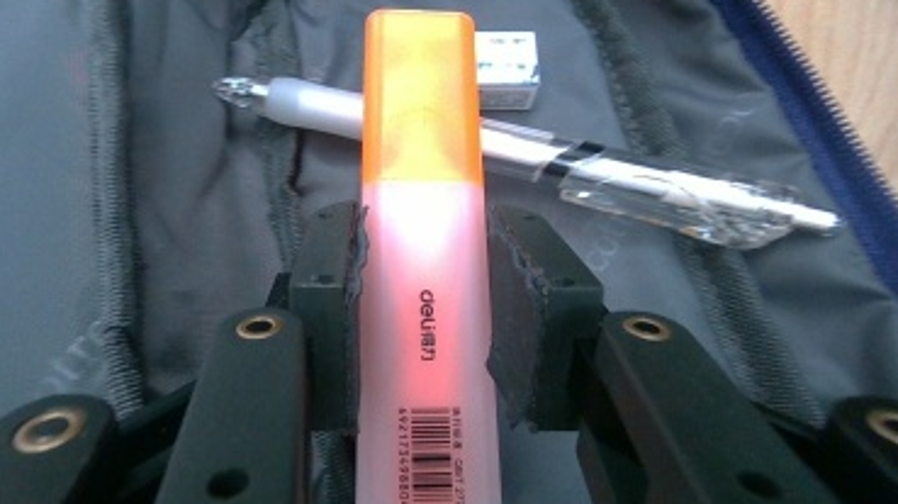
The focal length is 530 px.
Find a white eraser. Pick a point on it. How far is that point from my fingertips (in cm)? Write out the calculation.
Where the fingertips would meet: pixel (436, 265), depth ≈ 11.2 cm
White eraser: pixel (504, 49), depth ≈ 13.5 cm
Ahead = object depth - fingertip depth = 13.5 - 11.2 = 2.3 cm
Right of the fingertips ≈ 2.0 cm
Down from the fingertips ≈ -5.5 cm
Distance = sqrt(ahead^2 + right^2 + down^2) = sqrt(2.3^2 + 2.0^2 + (-5.5)^2) = 6.3 cm
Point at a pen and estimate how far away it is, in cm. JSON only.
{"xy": [731, 213], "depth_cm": 11.5}
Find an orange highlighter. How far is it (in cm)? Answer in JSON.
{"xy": [427, 420], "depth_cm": 8.1}
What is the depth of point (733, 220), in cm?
11.5
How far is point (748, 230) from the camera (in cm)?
11.5
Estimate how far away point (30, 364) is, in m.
0.09
